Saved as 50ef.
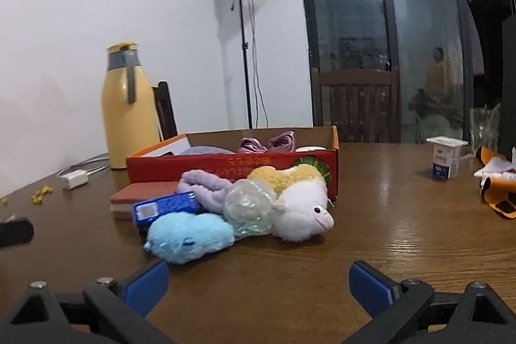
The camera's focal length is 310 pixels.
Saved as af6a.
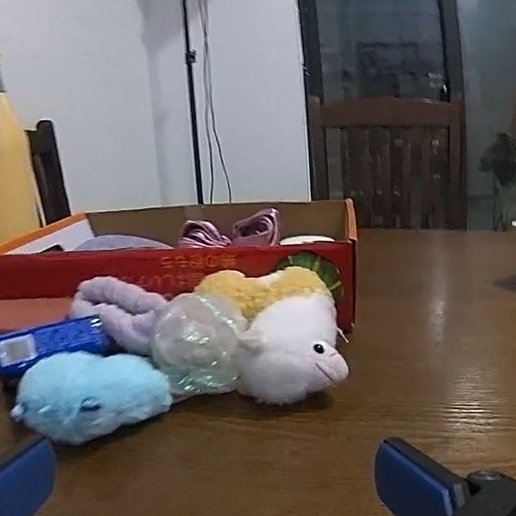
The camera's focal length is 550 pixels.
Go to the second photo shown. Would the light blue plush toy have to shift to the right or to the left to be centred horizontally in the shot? right
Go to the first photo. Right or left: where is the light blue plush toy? left
